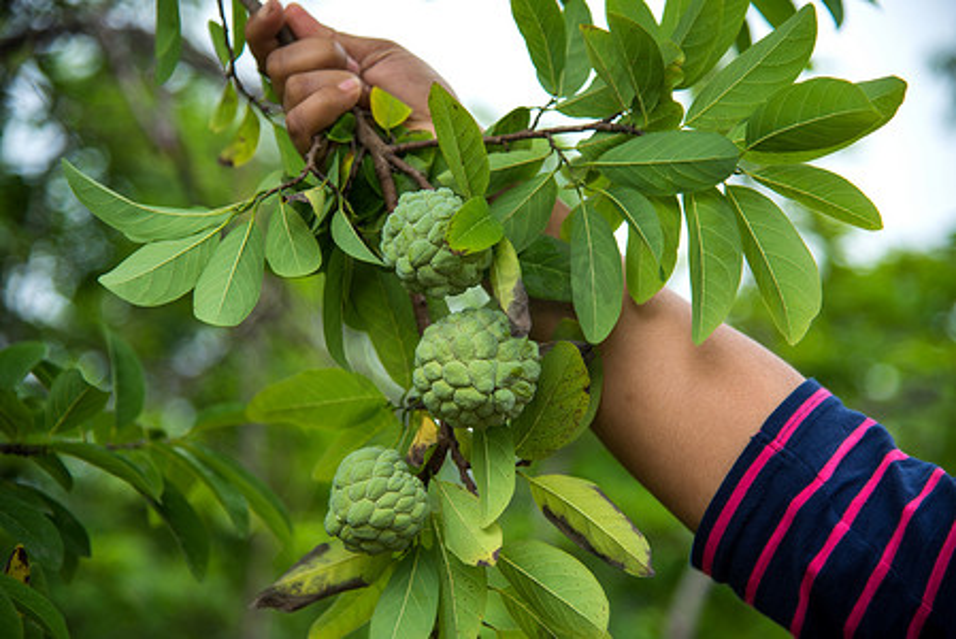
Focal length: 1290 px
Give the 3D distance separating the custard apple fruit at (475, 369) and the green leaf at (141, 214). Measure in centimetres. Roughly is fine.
Approx. 24 cm.

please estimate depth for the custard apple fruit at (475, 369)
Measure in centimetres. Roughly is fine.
Approx. 70 cm.

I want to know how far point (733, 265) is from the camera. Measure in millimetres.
Approx. 770 mm.

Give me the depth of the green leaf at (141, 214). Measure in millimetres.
Approx. 788 mm.

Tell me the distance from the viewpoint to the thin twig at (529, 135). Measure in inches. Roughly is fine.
Approx. 31 in.

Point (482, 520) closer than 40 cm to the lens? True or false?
False.

